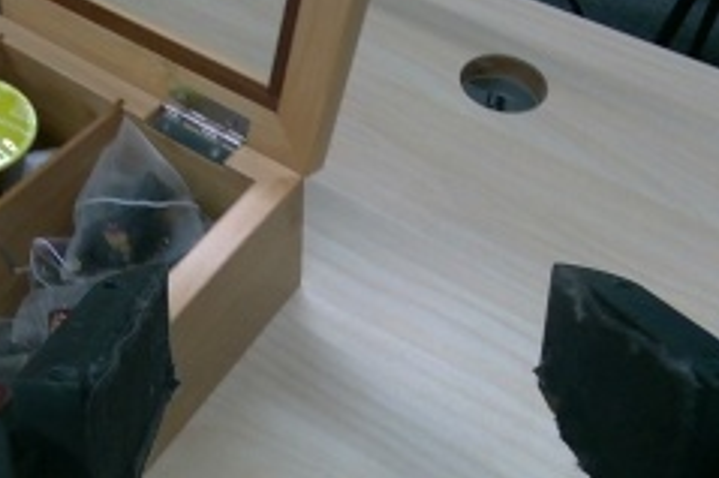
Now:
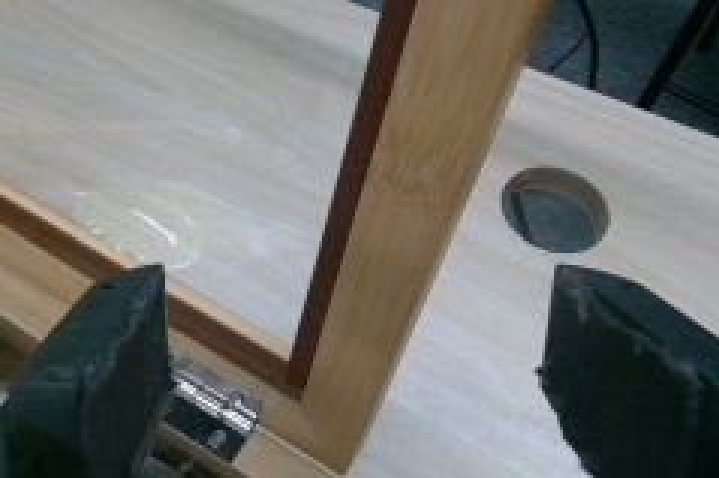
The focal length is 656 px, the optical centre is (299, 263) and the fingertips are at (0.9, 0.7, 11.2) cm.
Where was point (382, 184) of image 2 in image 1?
out of view
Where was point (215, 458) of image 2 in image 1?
[212, 164]
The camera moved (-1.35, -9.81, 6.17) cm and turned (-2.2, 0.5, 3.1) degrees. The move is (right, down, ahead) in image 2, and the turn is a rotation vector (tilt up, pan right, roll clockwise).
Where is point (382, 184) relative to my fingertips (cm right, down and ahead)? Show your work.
Same point in image 1: out of view, so can't triangulate
Estimated depth: about 12.3 cm
Right of the camera = (x - centre x) * depth / focal length = (382 - 299) * 12.3 / 656 = 1.6 cm
Down from the camera = (y - centre y) * depth / focal length = (184 - 263) * 12.3 / 656 = -1.5 cm
From the fingertips = (right, down, depth) - fingertips = (1.6, -1.5, 12.3) - (0.9, 0.7, 11.2) = (0.7, -2.2, 1.1) cm
Would closing now pinch that exact spot? no
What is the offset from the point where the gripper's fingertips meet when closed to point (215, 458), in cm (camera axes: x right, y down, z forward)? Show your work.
Same point in image 1: (212, 164)
Lens distortion: small
Without the rotation = (212, 164) rotated by (2.2, -0.5, -3.1) degrees = (200, 143)
Disparity in y = 143 - 458 = -315 px
Pixels from centre = 143 - 263 = -120 px
Depth = (focal length * move down - pixels from centre * move ahead) / disparity = (656 * (-9.81) - (-120) * 6.17) / (-315) = (-6435.36 - (-740.4)) / (-315) = -5694.96 / (-315) = 18.1 cm
Right of the camera = (x - centre x) * depth / focal length = (215 - 299) * 18.1 / 656 = -2.3 cm
Down from the camera = (y - centre y) * depth / focal length = (458 - 263) * 18.1 / 656 = 5.4 cm
From the fingertips = (right, down, depth) - fingertips = (-2.3, 5.4, 18.1) - (0.9, 0.7, 11.2) = (-3.2, 4.7, 6.9) cm
Would closing now pinch that exact spot? no
